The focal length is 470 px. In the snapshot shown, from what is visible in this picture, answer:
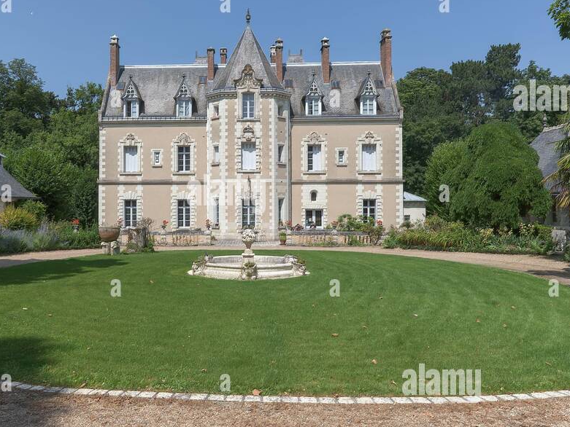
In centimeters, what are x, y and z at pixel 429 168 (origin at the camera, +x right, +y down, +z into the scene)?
(1204, -379, 4224)

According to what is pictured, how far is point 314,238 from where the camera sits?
28343 millimetres

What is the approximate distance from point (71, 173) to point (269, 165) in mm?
14206

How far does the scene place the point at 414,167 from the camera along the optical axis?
49.8 m

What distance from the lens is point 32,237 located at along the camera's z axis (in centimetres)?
2203

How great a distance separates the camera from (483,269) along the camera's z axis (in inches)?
641

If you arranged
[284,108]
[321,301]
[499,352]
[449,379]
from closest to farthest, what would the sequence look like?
1. [449,379]
2. [499,352]
3. [321,301]
4. [284,108]

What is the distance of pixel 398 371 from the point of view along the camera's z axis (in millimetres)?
5989

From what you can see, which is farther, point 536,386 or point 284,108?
point 284,108

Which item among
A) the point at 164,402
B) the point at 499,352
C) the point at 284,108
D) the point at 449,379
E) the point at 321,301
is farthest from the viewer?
the point at 284,108

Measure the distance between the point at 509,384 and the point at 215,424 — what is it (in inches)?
138

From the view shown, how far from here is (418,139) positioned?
5098 cm

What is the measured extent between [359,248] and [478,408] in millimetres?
20447

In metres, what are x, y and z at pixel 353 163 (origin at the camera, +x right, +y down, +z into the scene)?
(4.70, -3.54, 34.55)

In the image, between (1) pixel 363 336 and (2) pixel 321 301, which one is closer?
(1) pixel 363 336

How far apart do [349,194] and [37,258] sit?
71.2 ft

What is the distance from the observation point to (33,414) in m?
4.37

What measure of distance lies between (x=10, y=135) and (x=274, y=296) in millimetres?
43211

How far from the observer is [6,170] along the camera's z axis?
1156 inches

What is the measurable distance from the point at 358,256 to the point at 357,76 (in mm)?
20380

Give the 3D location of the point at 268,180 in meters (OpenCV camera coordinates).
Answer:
(-1.22, -2.21, 31.66)

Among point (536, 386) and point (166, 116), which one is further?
point (166, 116)

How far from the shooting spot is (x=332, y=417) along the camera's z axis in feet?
15.3
